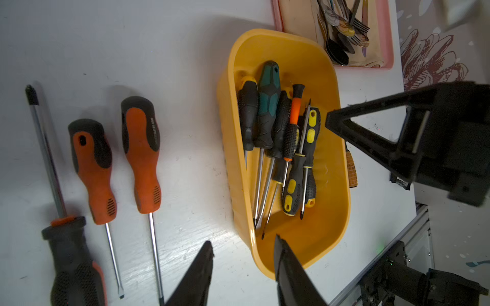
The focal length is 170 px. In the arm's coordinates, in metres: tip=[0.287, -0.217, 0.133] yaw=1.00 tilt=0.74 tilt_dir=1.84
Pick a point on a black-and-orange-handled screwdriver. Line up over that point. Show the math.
Black-and-orange-handled screwdriver: pixel (90, 149)
Where the gripper would land: (190, 202)
Offset right in the picture ~ -0.083 m
Offset up in the picture ~ 0.054 m
Picture right, in the arm's axes = (cos(yaw), sin(yaw)) = (cos(1.00), sin(1.00)) = (0.540, 0.841)
Picture up, in the arm's axes = (-sin(yaw), cos(yaw)) = (-0.841, 0.540)
Move = offset right * picture right + offset up * picture up = -0.083 * (0.540, 0.841) + 0.054 * (-0.841, 0.540) = (-0.090, -0.041) m
New position = tip + move = (0.287, -0.217) + (-0.090, -0.041) = (0.197, -0.258) m
Distance to move = sqrt((-0.090)**2 + (-0.041)**2) = 0.099 m
Lined up already (within 0.02 m)? 0.099 >= 0.02, so no
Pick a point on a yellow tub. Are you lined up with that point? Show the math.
Yellow tub: pixel (312, 235)
Where the gripper would land: (190, 202)
Offset right in the picture ~ 0.154 m
Offset up in the picture ~ -0.051 m
Picture right, in the arm's axes = (cos(yaw), sin(yaw)) = (cos(1.00), sin(1.00)) = (0.540, 0.841)
Picture up, in the arm's axes = (-sin(yaw), cos(yaw)) = (-0.841, 0.540)
Move = offset right * picture right + offset up * picture up = 0.154 * (0.540, 0.841) + (-0.051) * (-0.841, 0.540) = (0.126, 0.102) m
New position = tip + move = (0.287, -0.217) + (0.126, 0.102) = (0.413, -0.115) m
Distance to move = sqrt(0.126**2 + 0.102**2) = 0.162 m
Lined up (within 0.02 m)? 0.162 >= 0.02, so no
